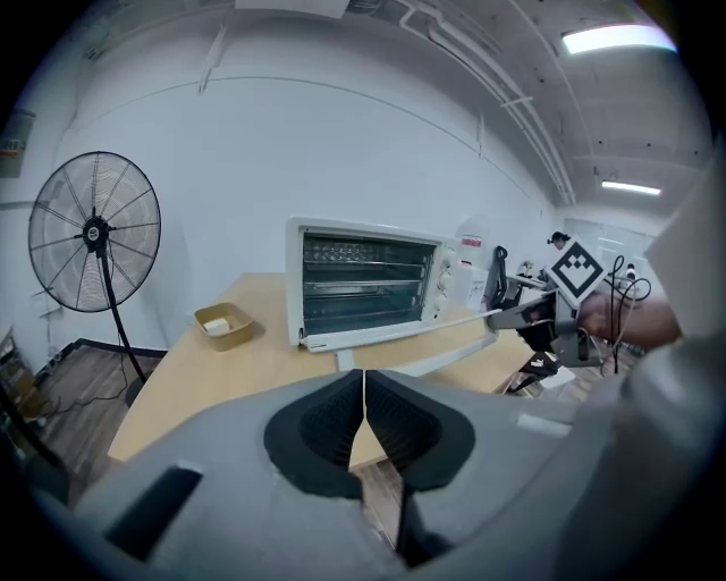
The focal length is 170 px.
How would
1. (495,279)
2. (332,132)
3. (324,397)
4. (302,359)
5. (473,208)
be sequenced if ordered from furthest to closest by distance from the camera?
(495,279), (473,208), (332,132), (302,359), (324,397)

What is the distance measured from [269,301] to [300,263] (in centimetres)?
37.9

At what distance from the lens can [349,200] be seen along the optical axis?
3.609 feet

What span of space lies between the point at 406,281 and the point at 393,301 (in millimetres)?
61

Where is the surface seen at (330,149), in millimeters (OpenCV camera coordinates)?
(-217, -927, 951)

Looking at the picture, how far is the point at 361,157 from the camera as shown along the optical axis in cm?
103.9

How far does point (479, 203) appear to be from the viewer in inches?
62.69

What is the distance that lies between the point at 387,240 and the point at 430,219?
126.2 centimetres

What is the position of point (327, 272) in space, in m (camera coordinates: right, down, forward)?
(-0.074, -0.031, 0.346)

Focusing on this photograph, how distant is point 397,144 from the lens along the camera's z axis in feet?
3.617

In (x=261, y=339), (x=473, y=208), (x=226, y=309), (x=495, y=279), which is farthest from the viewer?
(x=495, y=279)

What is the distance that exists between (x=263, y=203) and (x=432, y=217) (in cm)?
132.8

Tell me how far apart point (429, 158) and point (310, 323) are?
1.651m

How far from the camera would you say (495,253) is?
1.925m

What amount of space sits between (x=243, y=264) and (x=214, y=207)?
0.407m

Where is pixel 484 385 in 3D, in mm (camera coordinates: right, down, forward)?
(249, 200, 280)

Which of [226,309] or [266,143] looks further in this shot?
[266,143]

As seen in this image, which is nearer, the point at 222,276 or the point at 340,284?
the point at 340,284

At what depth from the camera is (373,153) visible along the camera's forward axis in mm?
1063

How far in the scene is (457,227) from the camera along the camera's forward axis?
154.9cm

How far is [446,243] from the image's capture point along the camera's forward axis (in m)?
0.405

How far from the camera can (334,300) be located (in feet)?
1.195

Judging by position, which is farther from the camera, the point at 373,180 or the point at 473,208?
the point at 473,208
